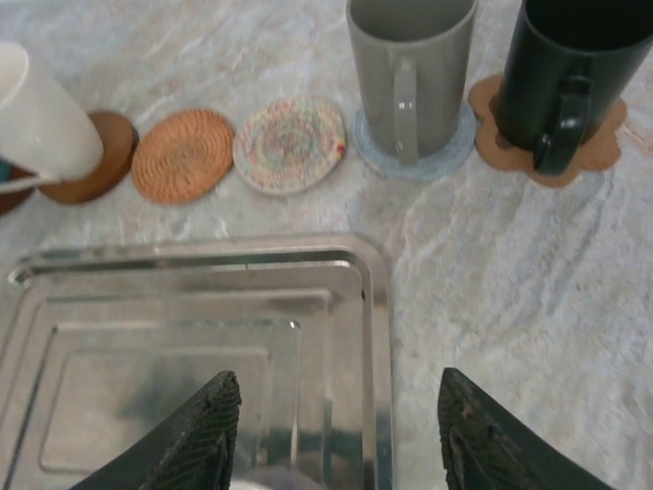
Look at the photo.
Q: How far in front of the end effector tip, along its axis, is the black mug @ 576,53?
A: 183mm along the approach axis.
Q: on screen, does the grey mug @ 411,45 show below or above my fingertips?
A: In the photo, the grey mug @ 411,45 is above the fingertips.
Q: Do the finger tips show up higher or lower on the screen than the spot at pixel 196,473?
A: In the camera image, the finger tips appear higher than the spot at pixel 196,473.
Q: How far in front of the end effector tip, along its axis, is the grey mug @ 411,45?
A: 185mm along the approach axis.
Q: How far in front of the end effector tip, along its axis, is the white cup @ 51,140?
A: 261mm along the approach axis.
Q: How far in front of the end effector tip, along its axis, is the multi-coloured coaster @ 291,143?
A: 292mm along the approach axis.
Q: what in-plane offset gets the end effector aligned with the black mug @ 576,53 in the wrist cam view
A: I'd say 137mm to the right and 73mm up.
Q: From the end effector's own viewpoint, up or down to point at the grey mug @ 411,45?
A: Needs to go up.
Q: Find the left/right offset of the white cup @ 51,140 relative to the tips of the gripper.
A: Close to 238mm to the left.
